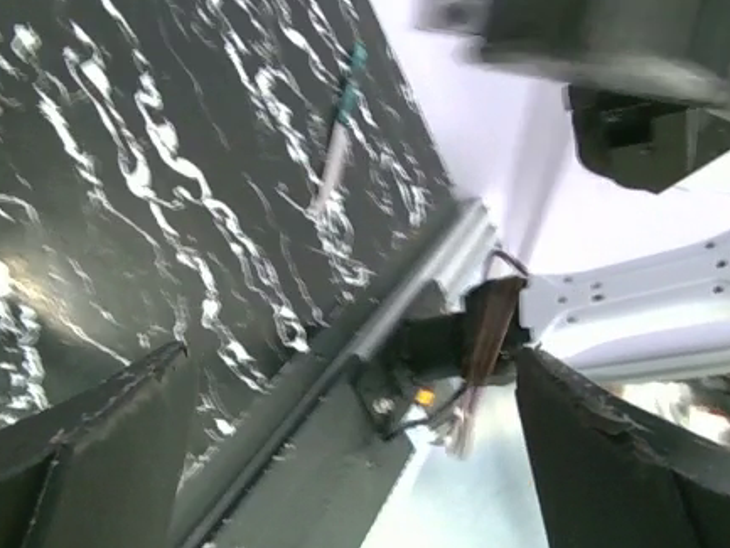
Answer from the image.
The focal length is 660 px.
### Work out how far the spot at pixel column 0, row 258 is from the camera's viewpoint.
36.4 cm or so.

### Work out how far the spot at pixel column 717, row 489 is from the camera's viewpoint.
6.9 cm or so.

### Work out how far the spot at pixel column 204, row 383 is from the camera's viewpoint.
45.9 cm or so.

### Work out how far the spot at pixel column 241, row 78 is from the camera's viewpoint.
56.0 cm or so.

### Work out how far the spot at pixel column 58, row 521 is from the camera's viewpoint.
7.9 cm or so.

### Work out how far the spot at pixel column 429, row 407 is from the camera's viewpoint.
66.7 cm or so.

